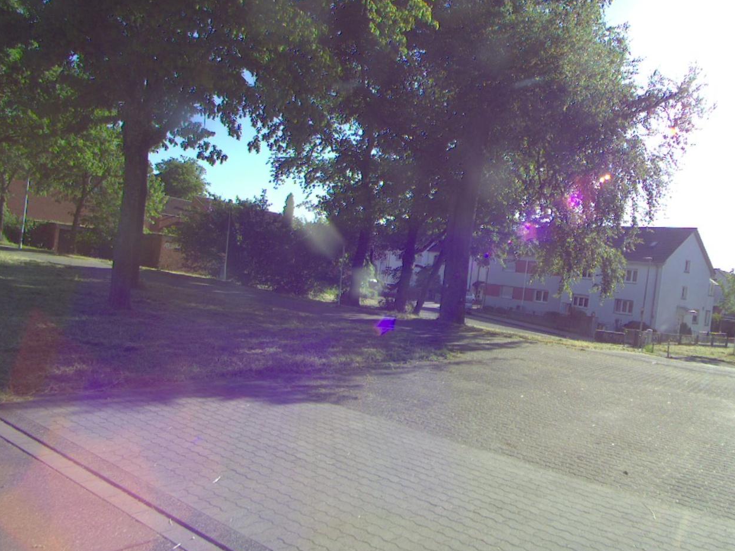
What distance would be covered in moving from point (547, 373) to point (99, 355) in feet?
24.0

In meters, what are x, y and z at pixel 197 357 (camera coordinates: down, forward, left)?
(1.05, 7.99, 2.20)

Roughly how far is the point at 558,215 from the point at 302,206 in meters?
13.1

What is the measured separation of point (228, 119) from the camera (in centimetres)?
888

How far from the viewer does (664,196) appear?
18201 mm

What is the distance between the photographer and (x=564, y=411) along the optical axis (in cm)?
745

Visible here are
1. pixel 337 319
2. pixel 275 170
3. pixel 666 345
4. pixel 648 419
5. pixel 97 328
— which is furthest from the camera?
pixel 666 345

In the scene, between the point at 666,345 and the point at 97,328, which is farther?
the point at 666,345

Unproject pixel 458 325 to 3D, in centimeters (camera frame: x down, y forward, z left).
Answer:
(149, 1792, -282)

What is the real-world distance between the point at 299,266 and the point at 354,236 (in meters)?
5.43

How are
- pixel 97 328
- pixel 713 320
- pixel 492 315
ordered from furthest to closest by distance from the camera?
pixel 713 320 → pixel 492 315 → pixel 97 328

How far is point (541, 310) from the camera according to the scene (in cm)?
5558

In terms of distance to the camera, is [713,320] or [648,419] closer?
[648,419]

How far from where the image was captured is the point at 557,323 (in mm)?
42773

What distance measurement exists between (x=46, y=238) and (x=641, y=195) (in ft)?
141

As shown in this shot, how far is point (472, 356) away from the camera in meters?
11.7

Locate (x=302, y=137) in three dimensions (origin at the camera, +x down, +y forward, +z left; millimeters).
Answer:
(-2107, 9474, 998)

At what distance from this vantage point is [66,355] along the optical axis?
23.2 feet

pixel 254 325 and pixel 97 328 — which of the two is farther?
pixel 254 325

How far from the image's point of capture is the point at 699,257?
49764mm

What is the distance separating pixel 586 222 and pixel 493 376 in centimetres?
1390

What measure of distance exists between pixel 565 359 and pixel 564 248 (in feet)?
32.5

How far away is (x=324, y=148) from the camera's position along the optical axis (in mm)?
28911
